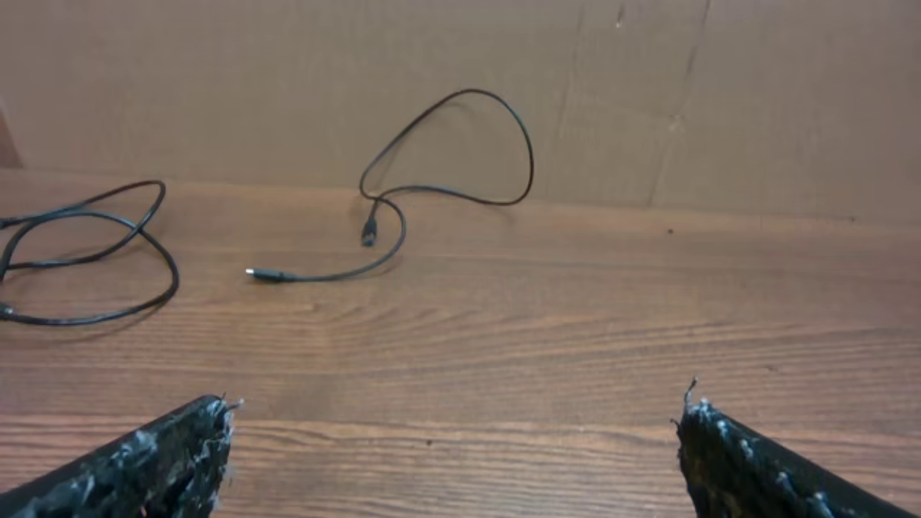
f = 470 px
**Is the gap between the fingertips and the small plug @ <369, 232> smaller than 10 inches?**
No

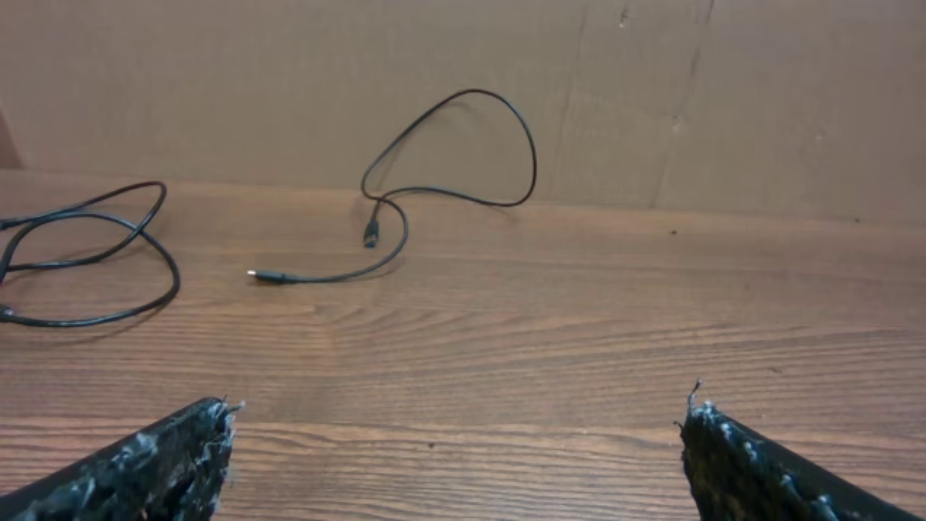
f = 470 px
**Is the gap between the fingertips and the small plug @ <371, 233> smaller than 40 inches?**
Yes

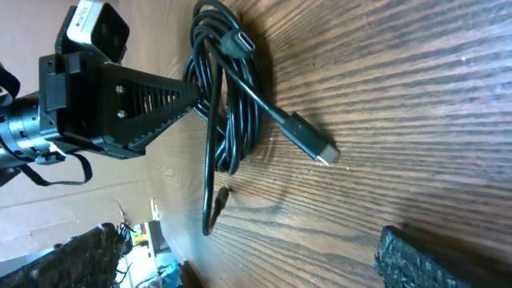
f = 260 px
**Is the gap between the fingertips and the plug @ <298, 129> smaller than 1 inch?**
No

